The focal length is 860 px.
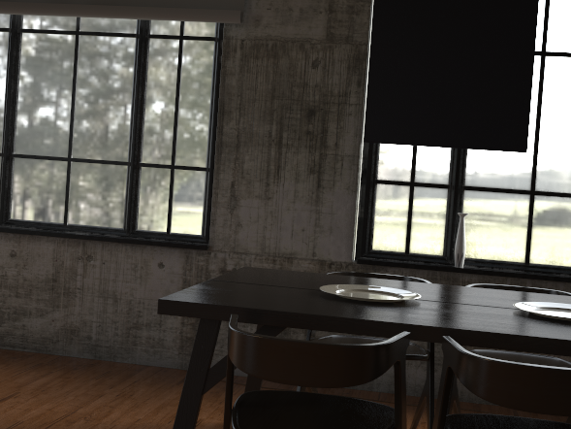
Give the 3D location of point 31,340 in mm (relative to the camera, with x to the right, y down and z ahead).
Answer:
(-2080, 1028, 7108)

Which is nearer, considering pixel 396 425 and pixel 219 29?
pixel 396 425

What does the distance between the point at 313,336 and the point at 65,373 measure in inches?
85.9

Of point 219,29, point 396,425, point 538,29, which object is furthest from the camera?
point 219,29

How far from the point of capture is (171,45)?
22.6 feet

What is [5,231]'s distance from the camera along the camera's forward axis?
278 inches

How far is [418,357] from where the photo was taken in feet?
16.4

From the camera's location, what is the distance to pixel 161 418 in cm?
549

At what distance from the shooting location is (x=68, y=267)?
7.02 meters

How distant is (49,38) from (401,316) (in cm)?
450

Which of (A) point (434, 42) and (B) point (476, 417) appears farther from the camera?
(A) point (434, 42)

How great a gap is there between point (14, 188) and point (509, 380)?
5206 mm

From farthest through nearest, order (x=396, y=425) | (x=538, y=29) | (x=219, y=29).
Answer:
(x=219, y=29) → (x=538, y=29) → (x=396, y=425)

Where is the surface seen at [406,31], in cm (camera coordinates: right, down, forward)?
(92, -138, 645)

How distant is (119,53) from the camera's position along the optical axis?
699cm

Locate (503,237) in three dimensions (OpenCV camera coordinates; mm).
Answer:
(1642, 171, 6437)

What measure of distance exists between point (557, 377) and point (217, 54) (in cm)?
445

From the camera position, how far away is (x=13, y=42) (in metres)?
7.13

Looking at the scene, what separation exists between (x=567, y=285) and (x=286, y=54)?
273 cm

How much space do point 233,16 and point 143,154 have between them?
52.8 inches

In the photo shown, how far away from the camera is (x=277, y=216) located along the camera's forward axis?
21.9 ft

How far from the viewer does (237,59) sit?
6.69 m

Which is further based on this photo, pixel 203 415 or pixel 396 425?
pixel 203 415
